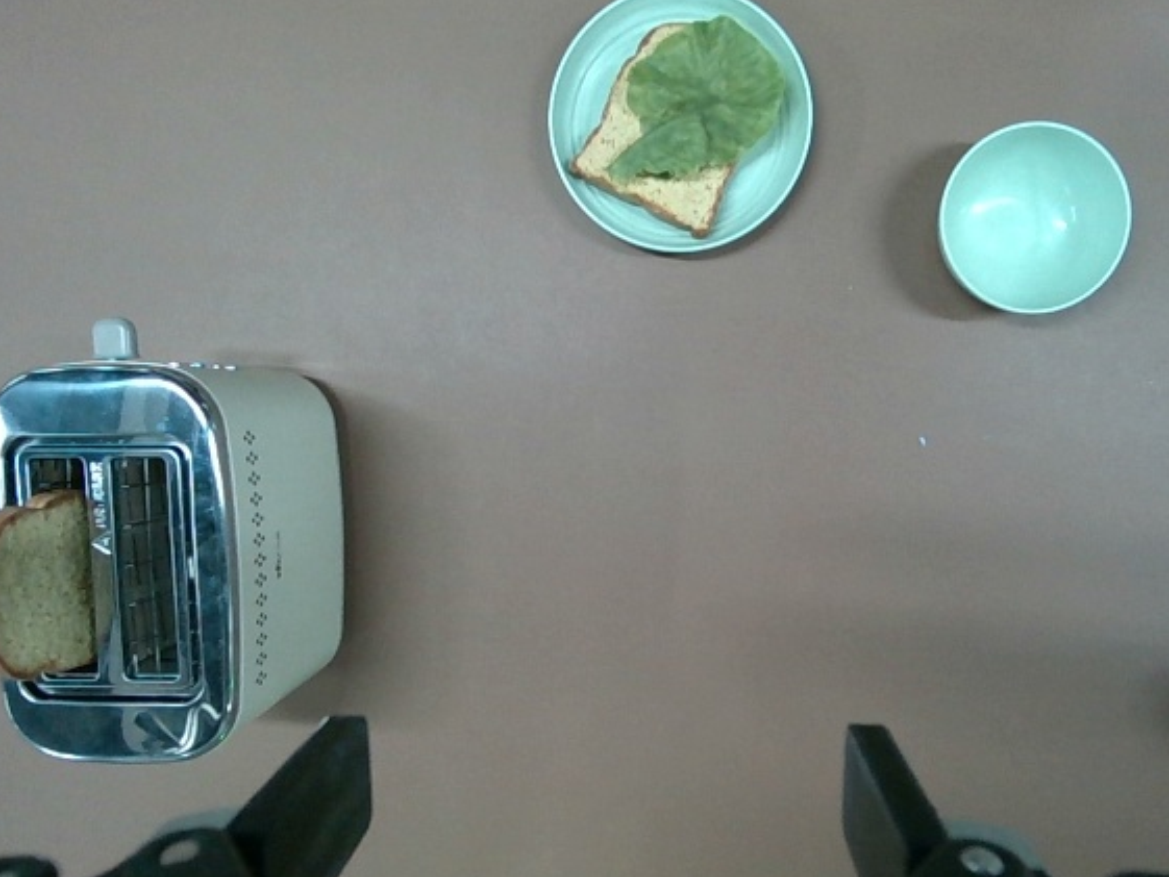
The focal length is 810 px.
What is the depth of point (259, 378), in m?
0.575
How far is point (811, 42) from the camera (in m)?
0.618
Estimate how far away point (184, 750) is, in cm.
50.9
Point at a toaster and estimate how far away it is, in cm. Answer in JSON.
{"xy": [205, 465], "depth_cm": 48.4}
